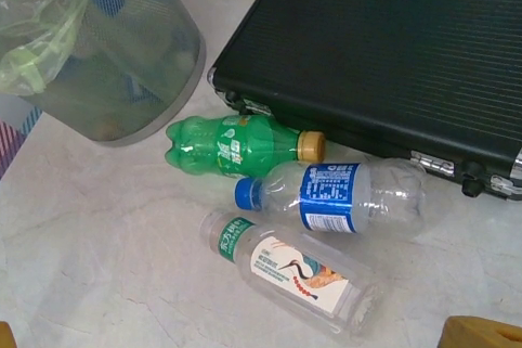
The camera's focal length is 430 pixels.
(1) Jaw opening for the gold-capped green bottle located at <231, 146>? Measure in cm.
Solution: 5.6cm
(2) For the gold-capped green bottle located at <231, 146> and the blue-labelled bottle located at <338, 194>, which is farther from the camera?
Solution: The gold-capped green bottle
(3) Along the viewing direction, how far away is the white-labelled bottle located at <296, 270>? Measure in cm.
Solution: 31.0cm
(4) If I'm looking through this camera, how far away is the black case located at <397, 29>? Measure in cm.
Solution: 35.1cm
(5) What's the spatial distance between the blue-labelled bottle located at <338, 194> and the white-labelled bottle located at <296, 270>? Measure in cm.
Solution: 6.6cm
